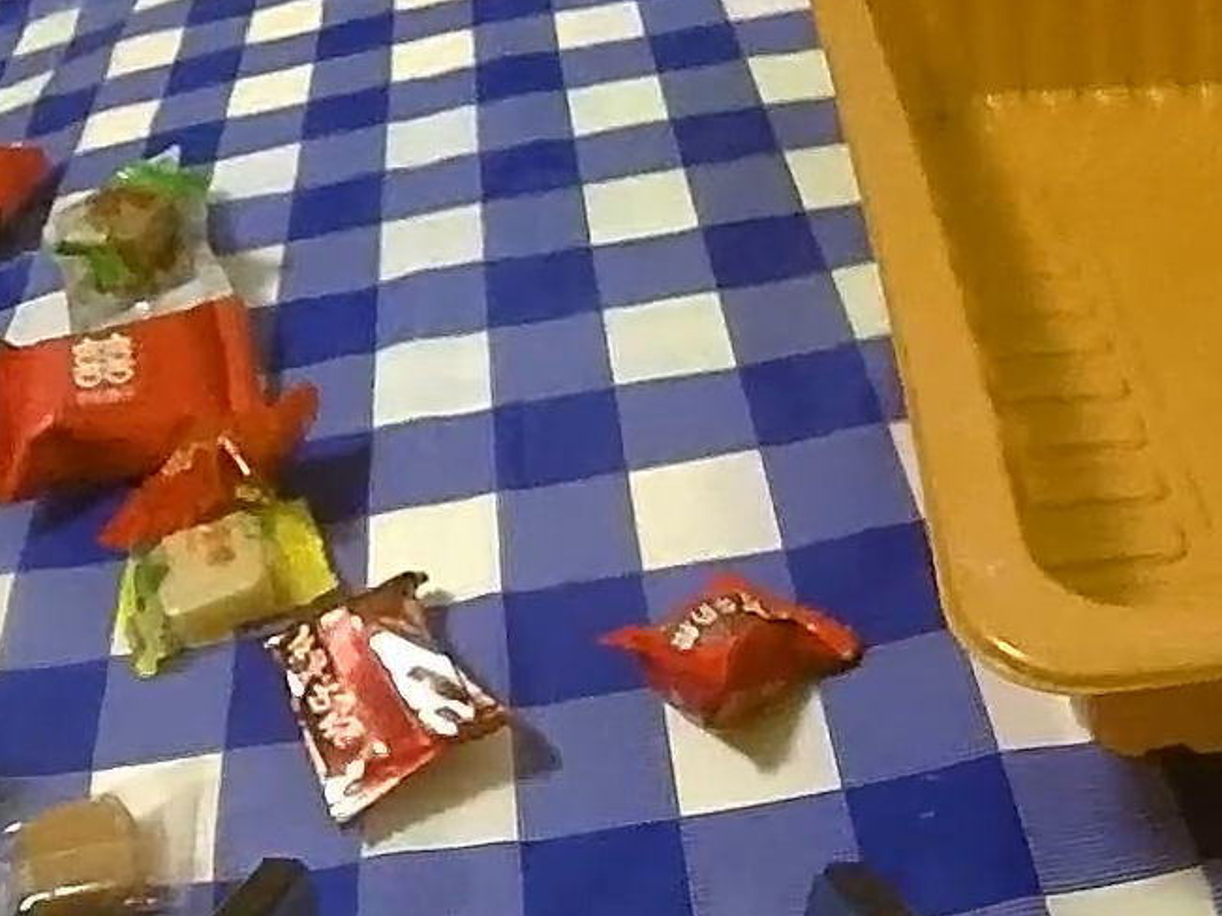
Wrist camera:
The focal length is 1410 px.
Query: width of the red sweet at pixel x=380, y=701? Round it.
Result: about 0.03 metres
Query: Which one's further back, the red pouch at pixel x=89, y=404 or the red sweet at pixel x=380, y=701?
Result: the red pouch
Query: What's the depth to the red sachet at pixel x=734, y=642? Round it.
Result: about 0.23 metres
